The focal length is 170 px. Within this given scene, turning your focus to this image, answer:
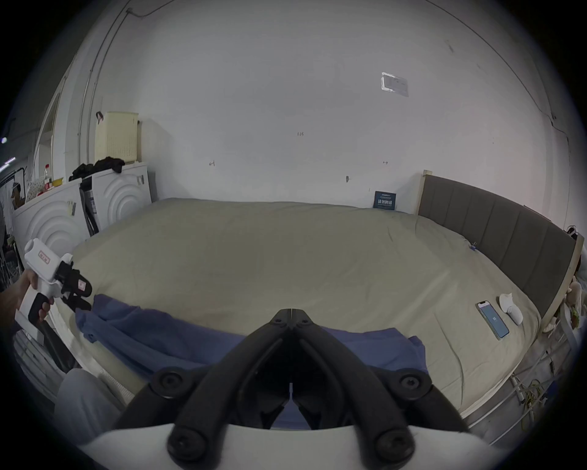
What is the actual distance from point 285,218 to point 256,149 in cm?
60.5

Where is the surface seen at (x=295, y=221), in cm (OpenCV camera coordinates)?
(0.8, -6.1, 77.7)

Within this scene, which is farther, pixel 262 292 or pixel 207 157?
pixel 207 157

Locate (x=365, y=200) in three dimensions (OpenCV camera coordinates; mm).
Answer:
(520, -252, 1175)

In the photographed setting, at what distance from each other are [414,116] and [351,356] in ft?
4.950

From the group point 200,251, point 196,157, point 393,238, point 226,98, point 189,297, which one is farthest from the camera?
point 196,157

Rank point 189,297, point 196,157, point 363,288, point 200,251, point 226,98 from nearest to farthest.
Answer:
1. point 189,297
2. point 363,288
3. point 200,251
4. point 226,98
5. point 196,157

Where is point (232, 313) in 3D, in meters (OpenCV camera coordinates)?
(-0.119, 0.152, 0.305)

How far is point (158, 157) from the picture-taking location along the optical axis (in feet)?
3.626

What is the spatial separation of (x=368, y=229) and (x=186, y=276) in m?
0.710

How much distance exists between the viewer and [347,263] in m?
0.479

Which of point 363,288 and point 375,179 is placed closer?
point 363,288

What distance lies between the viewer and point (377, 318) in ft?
0.991

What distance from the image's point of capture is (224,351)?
19.2cm

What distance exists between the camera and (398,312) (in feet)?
1.021

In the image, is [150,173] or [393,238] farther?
[150,173]

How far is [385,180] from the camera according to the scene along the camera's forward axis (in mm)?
1106

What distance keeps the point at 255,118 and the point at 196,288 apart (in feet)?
3.657

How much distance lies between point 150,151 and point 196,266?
146.1cm

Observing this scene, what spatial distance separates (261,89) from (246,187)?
2.353 feet

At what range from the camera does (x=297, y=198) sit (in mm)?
1200

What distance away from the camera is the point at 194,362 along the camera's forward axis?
0.173 meters

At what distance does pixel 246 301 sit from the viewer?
0.337 meters
